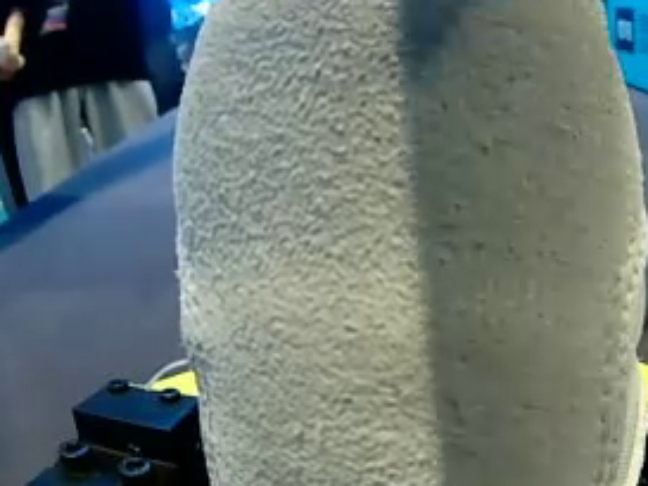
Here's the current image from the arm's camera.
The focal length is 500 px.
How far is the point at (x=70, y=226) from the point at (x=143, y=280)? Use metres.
Around 0.138 m

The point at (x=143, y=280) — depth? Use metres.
Around 0.259 m

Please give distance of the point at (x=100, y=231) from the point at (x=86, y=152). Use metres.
Around 0.979 m

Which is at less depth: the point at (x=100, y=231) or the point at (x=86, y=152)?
The point at (x=100, y=231)

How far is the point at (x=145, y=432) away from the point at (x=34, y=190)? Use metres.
Around 1.198 m

